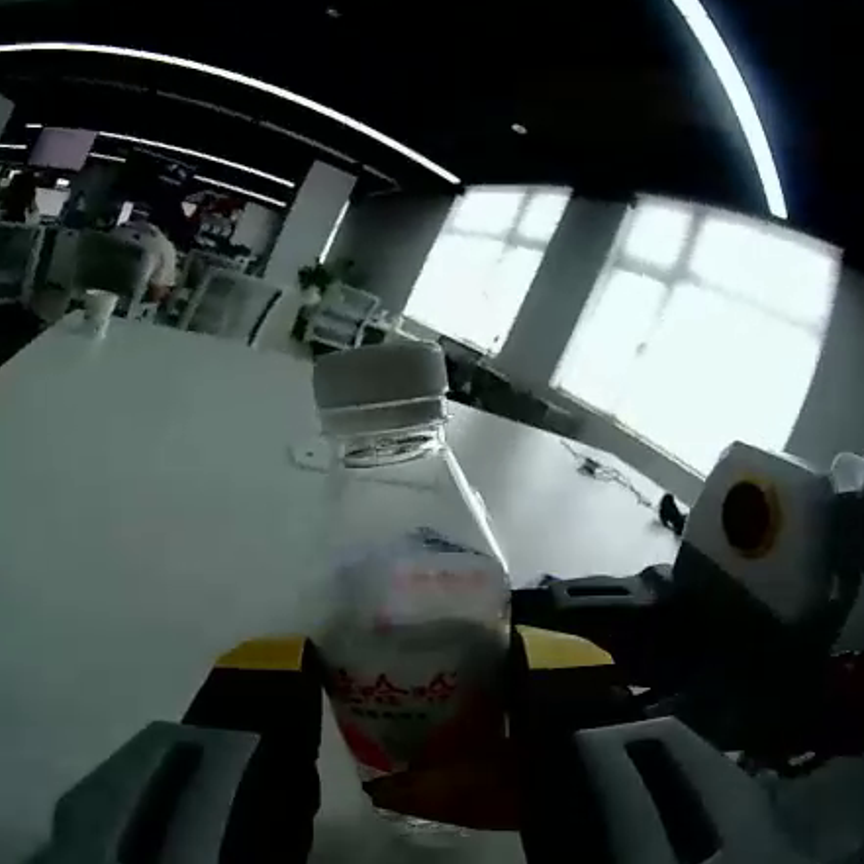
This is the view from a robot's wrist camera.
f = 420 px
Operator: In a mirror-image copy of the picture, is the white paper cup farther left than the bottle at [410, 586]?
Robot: no
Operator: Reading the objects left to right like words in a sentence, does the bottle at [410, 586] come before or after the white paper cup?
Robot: after
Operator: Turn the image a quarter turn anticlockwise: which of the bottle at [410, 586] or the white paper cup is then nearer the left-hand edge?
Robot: the white paper cup
